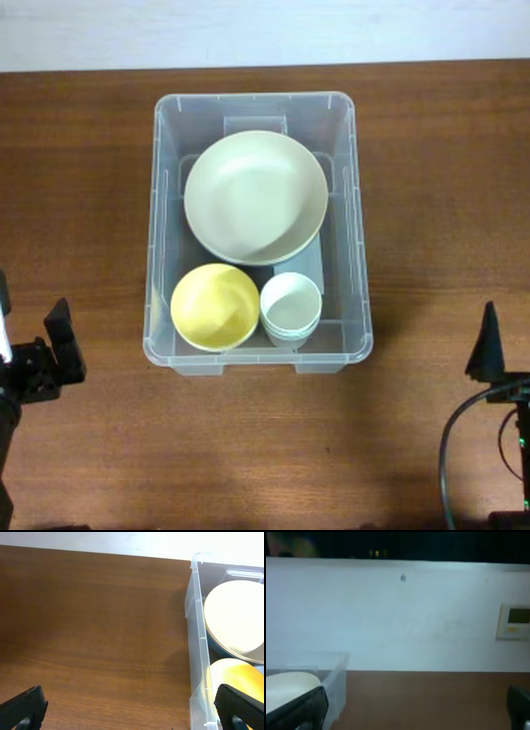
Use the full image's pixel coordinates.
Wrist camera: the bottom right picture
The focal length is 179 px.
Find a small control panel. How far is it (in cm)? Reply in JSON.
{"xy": [519, 622], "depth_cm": 60.1}
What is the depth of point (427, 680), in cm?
60.7
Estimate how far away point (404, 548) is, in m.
0.548
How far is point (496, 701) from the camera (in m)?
0.501
